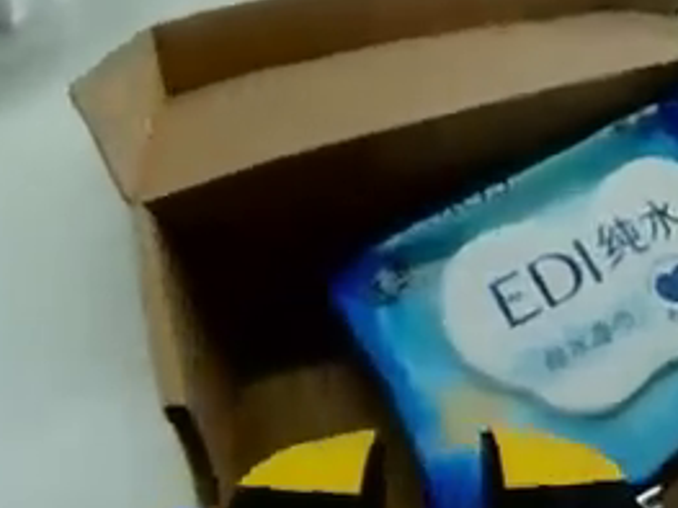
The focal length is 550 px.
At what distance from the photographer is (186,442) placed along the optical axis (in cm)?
12.4

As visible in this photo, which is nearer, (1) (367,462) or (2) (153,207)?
(1) (367,462)

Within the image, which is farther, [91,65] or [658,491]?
[91,65]

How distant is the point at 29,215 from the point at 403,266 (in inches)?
8.53

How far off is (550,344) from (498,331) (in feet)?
0.055

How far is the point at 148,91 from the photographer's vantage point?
0.750ft

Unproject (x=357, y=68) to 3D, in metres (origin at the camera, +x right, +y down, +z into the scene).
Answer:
(0.007, -0.088, 0.249)

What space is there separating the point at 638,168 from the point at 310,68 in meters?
0.166

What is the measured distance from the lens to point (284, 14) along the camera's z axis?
0.273 metres

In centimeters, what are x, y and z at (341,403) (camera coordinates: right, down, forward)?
(0.0, 5.7, 20.2)

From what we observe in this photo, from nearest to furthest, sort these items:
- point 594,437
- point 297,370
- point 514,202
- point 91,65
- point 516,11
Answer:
point 594,437 → point 514,202 → point 297,370 → point 516,11 → point 91,65

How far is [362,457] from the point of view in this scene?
0.100m

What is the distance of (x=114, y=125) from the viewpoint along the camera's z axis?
6.34 inches

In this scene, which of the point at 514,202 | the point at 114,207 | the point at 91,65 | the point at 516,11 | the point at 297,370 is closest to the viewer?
the point at 514,202

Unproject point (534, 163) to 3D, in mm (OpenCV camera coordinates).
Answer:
(70, -32, 185)

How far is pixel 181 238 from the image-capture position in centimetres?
16.5

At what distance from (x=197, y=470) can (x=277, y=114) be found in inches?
5.11

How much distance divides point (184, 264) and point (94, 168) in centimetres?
15.4

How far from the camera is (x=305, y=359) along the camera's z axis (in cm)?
21.2

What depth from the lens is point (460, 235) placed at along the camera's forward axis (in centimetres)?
18.2

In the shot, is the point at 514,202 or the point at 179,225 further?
the point at 514,202

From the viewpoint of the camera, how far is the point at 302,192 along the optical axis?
0.168 meters

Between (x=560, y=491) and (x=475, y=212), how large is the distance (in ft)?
0.376
